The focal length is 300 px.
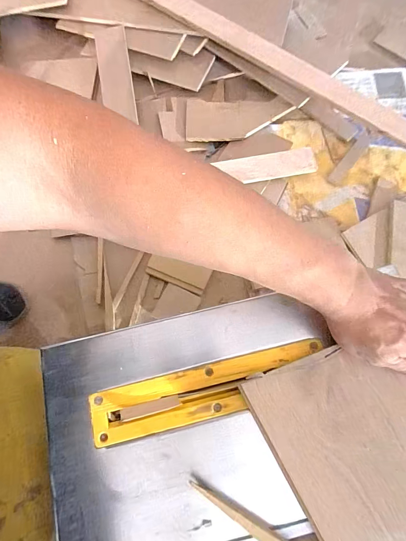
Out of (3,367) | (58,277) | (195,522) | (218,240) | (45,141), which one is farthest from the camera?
(58,277)

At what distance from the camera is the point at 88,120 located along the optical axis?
170 mm

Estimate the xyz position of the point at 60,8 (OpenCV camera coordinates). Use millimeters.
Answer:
(-356, -655, 740)

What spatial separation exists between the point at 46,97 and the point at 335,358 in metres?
0.31

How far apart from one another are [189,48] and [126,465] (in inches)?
33.42

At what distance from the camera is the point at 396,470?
269 mm

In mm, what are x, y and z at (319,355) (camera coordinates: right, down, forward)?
(115, 85, 294)

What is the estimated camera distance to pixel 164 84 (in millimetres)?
742

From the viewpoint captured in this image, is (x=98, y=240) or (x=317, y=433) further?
(x=98, y=240)

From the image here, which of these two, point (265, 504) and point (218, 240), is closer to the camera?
point (218, 240)

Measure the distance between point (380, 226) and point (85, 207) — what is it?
64.1 cm

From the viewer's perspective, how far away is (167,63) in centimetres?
72.8

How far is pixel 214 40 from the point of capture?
70.3 centimetres

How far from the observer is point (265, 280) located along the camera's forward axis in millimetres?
244

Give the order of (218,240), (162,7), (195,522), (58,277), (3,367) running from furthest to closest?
(162,7)
(58,277)
(3,367)
(195,522)
(218,240)

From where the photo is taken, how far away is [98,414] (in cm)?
28.9

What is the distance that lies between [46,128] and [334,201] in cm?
63.2

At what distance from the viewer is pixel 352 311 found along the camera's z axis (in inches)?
10.31

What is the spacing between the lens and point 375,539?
255 mm

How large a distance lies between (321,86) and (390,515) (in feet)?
2.40

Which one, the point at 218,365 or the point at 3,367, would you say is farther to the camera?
the point at 3,367

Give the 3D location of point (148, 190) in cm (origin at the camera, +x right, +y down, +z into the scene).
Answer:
(-3.4, -4.9, 18.2)

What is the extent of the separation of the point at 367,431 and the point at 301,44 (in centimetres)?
96.5
